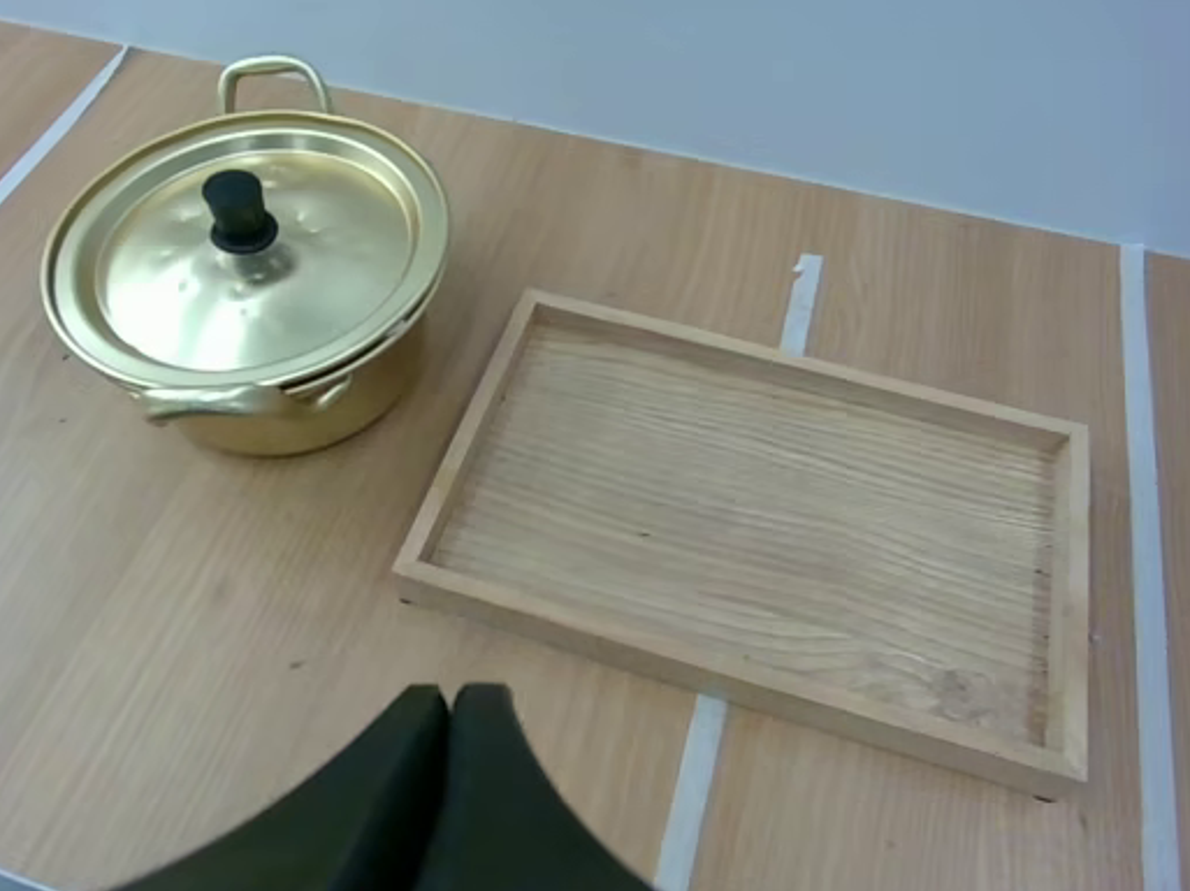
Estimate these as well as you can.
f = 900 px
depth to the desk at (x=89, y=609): 37.2 cm
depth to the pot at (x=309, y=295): 36.4 cm
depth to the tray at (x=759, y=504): 38.8 cm
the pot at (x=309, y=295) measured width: 16.9 cm
